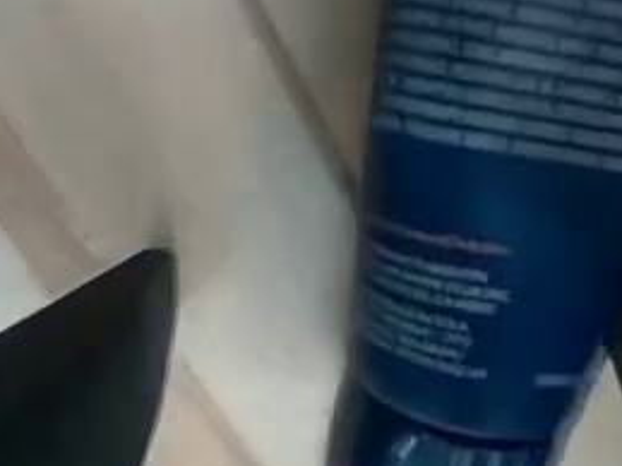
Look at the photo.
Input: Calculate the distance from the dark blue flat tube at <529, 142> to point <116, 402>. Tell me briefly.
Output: roughly 2 in
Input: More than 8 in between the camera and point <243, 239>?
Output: no
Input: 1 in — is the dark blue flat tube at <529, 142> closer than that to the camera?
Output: no
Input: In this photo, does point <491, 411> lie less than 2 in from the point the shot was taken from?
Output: no
